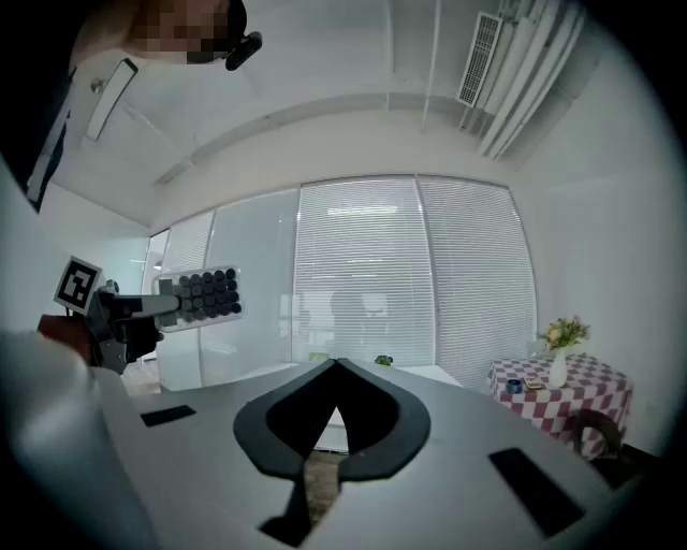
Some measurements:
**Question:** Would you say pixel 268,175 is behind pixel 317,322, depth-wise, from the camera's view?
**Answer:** Yes.

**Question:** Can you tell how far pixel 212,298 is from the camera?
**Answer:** ~21.6 cm.

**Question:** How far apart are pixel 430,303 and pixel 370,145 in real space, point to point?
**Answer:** ~154.5 cm.

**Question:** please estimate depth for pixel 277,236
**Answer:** ~130.7 cm.

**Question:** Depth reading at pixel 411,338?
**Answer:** ~105.2 cm.

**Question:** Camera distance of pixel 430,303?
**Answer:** ~107.3 cm.

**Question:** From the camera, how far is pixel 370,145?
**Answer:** ~132.3 cm.

